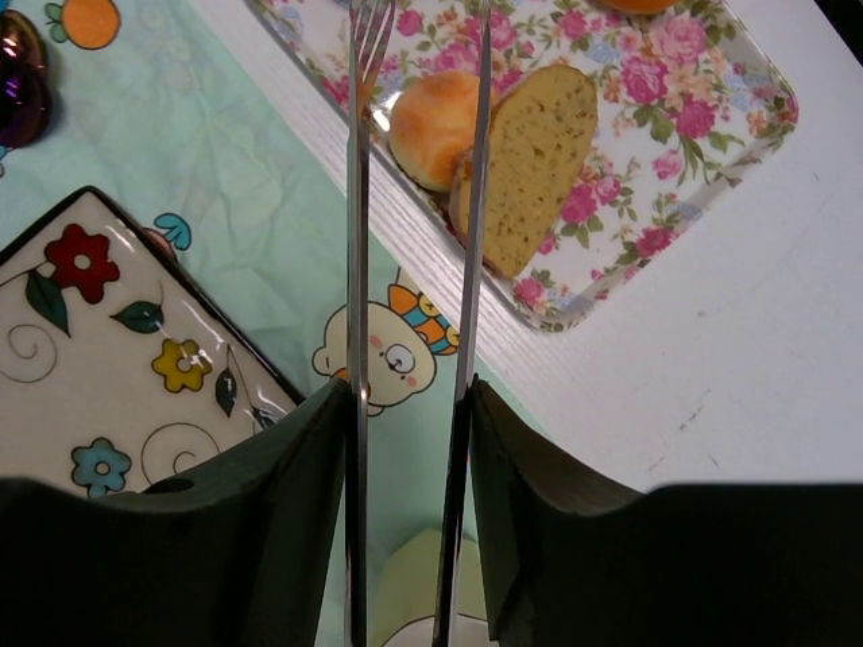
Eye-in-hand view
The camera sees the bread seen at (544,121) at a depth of 10.9 in.
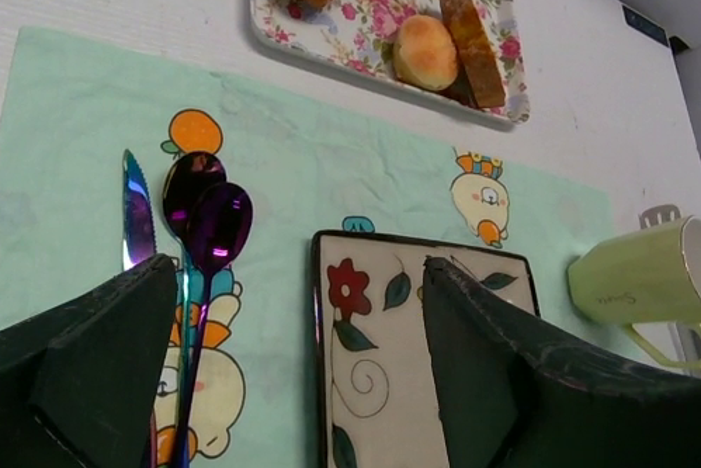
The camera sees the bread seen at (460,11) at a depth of 17.9 in.
